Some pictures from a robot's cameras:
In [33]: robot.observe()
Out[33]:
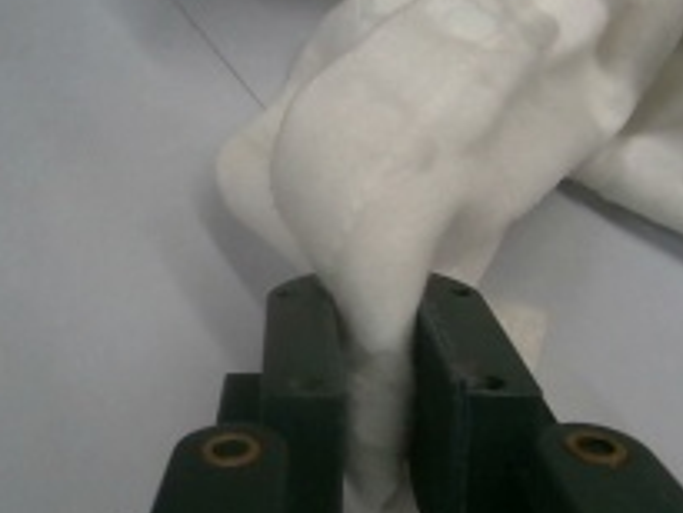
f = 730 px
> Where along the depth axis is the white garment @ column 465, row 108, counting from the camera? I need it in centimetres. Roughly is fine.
About 10 centimetres.
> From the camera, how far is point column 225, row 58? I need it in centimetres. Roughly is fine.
About 17 centimetres.
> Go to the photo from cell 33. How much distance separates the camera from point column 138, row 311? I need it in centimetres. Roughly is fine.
About 14 centimetres.
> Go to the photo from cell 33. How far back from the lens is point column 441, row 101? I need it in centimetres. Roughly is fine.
About 10 centimetres.
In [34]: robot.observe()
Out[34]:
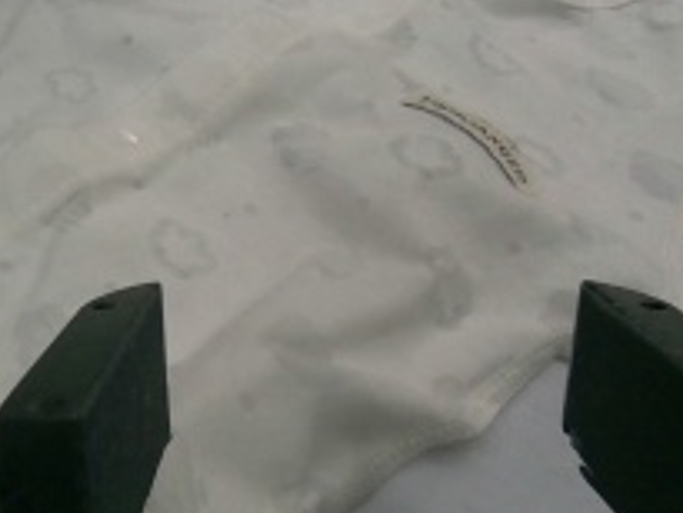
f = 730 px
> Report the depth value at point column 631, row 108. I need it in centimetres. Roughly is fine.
About 22 centimetres.
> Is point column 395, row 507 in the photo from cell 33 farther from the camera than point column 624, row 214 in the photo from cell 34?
No.
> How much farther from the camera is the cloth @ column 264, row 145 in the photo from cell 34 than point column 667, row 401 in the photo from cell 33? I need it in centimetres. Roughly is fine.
6 centimetres.
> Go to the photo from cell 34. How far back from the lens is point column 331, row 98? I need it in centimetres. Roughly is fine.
About 20 centimetres.
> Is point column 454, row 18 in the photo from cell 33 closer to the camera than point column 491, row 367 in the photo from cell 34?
Yes.
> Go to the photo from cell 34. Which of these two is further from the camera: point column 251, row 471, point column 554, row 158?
Point column 554, row 158.
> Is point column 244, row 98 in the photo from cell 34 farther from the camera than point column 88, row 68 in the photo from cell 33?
Yes.
